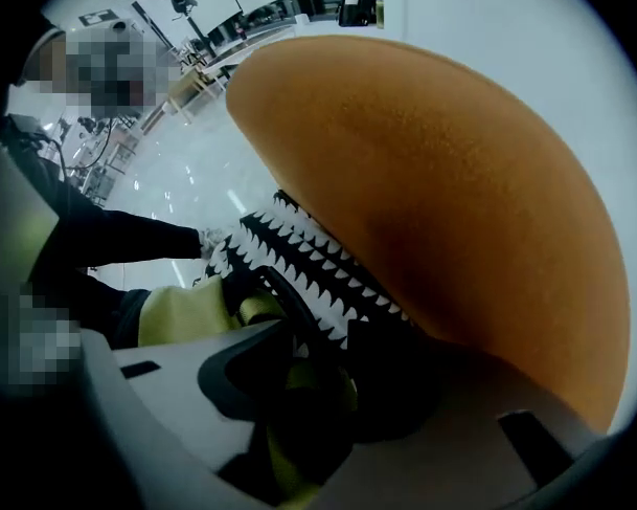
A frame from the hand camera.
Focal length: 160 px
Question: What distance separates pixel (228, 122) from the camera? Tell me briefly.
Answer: Around 83.8 cm.

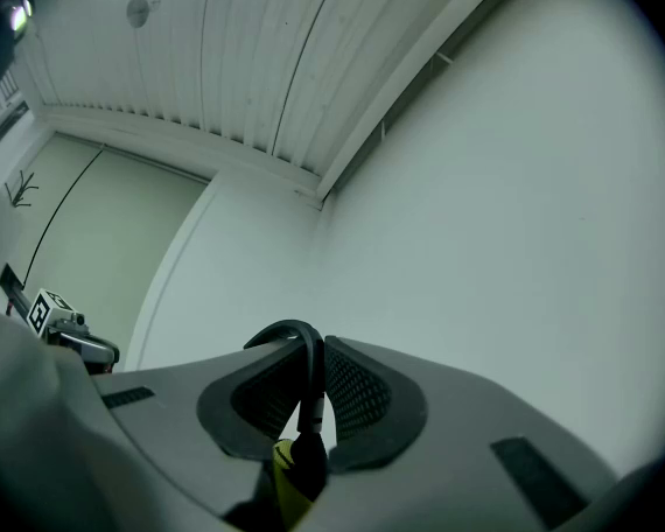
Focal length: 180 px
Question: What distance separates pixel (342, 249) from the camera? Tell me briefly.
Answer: Around 104.4 cm.

